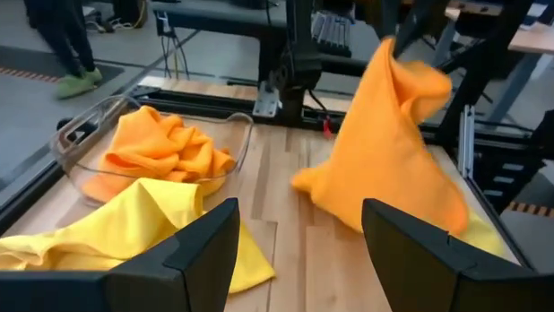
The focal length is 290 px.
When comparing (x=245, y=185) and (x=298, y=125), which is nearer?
(x=245, y=185)

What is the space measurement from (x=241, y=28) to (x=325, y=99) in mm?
363

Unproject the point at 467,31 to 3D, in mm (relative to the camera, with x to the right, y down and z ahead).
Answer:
(203, -132, 309)

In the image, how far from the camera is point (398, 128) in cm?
28.1

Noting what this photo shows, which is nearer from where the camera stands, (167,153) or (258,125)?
(167,153)

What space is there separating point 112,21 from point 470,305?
466.0 centimetres

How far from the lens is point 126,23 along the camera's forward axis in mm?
3851

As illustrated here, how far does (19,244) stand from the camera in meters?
0.31

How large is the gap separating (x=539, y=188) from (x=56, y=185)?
2.60m

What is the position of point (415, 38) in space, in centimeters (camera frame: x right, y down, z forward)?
(13.2, -11.2, 27.6)

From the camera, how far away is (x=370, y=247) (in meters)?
0.10

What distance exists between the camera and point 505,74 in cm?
216.7

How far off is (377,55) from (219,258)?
0.25 m

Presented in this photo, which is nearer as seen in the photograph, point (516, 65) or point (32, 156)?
point (32, 156)

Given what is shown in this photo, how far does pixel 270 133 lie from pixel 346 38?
567 mm

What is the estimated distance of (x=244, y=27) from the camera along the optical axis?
0.90m

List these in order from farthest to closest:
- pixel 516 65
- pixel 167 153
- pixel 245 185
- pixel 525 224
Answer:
pixel 516 65, pixel 525 224, pixel 245 185, pixel 167 153

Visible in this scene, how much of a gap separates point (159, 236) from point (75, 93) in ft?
8.39

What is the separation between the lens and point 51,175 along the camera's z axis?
44.9 cm

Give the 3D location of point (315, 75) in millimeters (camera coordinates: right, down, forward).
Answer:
(79, -163, 592)

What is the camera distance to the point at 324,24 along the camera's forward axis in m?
1.10

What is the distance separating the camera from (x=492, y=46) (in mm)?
532

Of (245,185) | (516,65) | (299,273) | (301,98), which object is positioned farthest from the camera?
(516,65)
